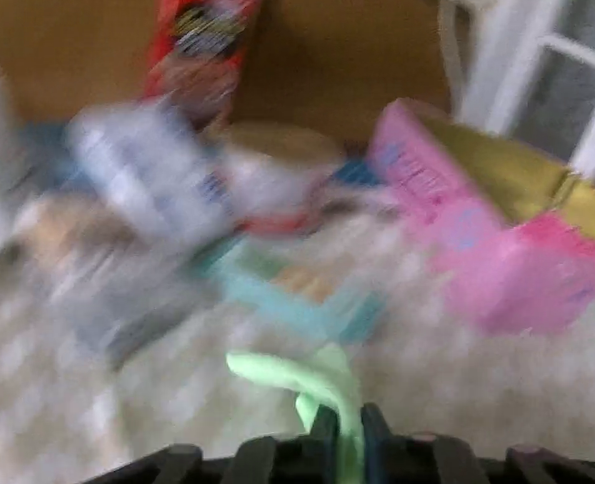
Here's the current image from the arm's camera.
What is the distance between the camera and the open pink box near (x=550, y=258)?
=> 260mm
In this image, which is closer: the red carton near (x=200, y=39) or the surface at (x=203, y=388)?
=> The surface at (x=203, y=388)
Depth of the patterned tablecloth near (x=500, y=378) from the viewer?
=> 251mm
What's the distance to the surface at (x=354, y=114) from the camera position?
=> 622mm
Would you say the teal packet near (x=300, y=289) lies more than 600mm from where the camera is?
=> Nope
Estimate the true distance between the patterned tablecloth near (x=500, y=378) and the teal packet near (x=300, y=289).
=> 131mm
